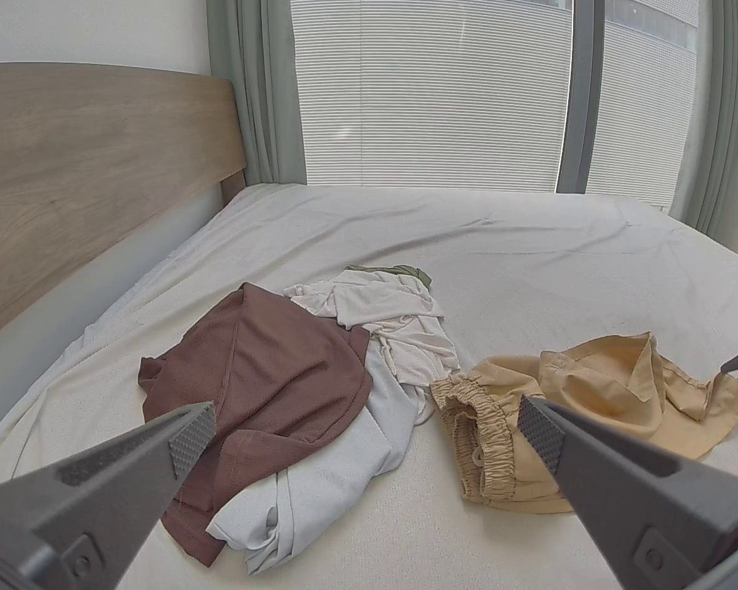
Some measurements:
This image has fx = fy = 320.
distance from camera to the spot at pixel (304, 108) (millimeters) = 1278
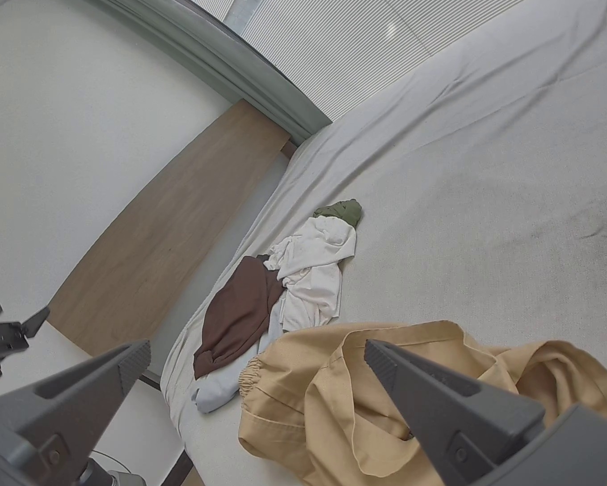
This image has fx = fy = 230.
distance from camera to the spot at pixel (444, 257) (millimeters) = 300
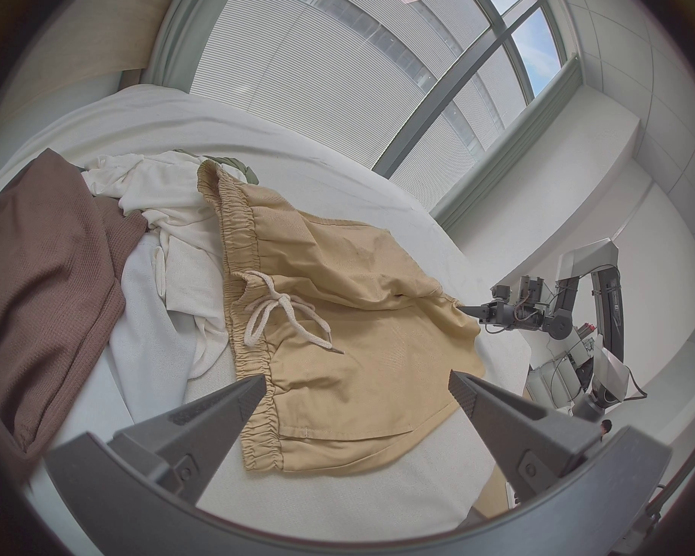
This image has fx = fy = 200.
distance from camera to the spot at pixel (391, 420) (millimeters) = 187
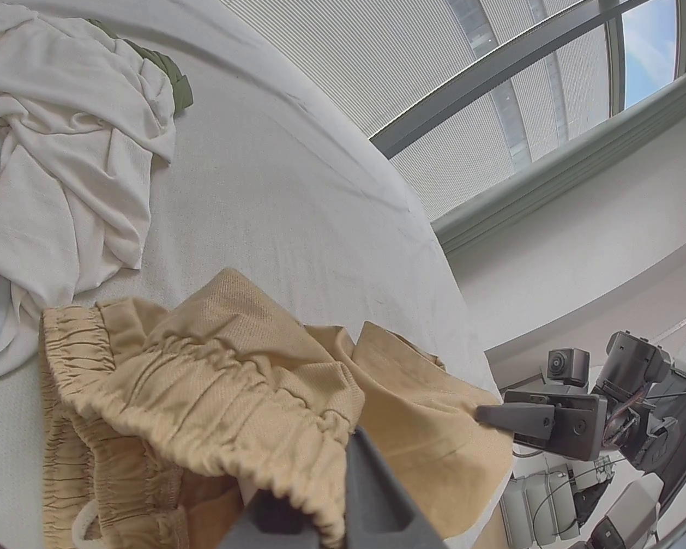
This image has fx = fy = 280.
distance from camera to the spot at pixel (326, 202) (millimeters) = 475
